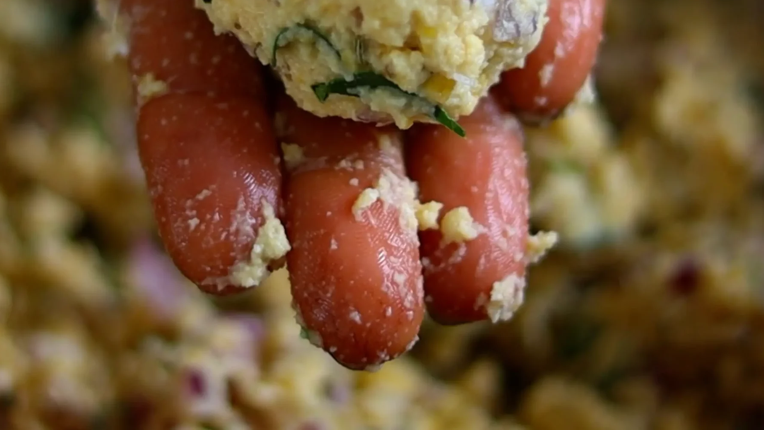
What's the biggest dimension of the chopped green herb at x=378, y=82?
21 millimeters
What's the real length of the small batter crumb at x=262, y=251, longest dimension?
10 millimeters
